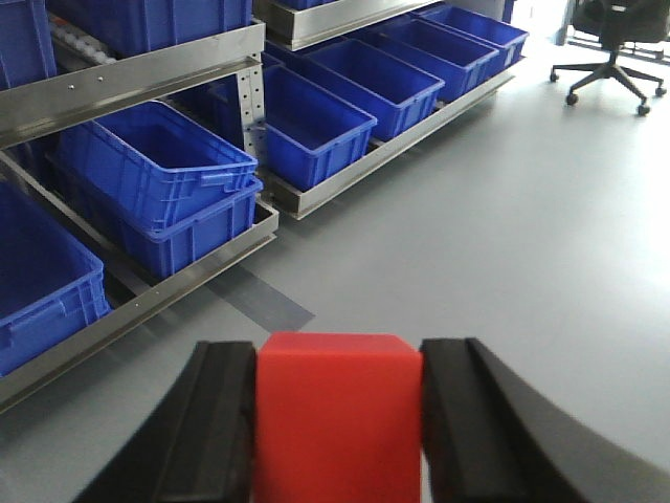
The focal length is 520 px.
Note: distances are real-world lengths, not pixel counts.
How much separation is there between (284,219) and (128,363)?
763mm

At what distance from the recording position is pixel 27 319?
40.08 inches

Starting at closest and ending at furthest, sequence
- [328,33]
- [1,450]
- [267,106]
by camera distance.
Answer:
[1,450]
[328,33]
[267,106]

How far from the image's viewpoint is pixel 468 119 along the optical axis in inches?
105.19

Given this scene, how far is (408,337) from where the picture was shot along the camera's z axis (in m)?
1.46

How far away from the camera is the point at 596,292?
1610 millimetres

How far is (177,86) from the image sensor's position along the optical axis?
1.13 meters

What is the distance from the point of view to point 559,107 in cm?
280.6

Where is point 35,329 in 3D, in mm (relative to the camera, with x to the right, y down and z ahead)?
(-606, 196, 1056)

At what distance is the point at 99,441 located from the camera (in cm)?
119.2

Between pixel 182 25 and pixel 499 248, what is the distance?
48.53 inches

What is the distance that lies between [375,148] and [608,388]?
1.07m

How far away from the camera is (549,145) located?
2436 mm

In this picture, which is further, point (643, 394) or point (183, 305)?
point (183, 305)

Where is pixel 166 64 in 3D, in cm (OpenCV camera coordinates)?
(-34.9, -35.3, 108.9)

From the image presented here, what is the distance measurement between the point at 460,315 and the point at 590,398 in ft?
1.28

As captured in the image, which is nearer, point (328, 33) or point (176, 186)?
point (176, 186)

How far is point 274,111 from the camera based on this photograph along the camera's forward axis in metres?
2.02

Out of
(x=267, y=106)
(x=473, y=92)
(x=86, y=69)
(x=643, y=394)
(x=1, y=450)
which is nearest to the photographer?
(x=86, y=69)

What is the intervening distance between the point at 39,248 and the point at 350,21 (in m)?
1.05

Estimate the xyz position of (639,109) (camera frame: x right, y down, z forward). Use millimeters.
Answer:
(1598, -647, 2728)

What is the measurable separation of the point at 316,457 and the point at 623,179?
2423 millimetres
